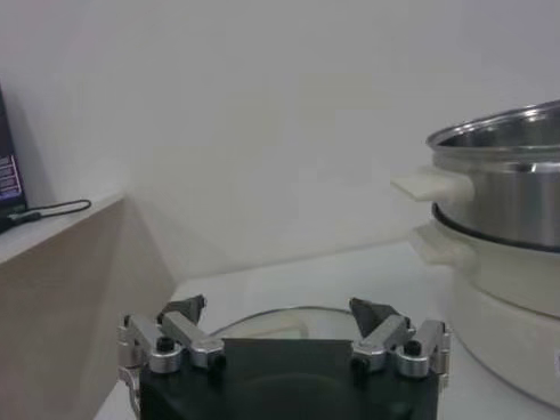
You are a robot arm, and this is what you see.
1. Need depth of the surface at (234,48) from the camera.
about 25.5in
2. Need depth of the surface at (496,80) from the camera.
about 24.9in
3. Need depth of the surface at (518,124) from the camera.
about 17.4in
4. Need depth of the surface at (29,264) from the camera.
about 30.2in
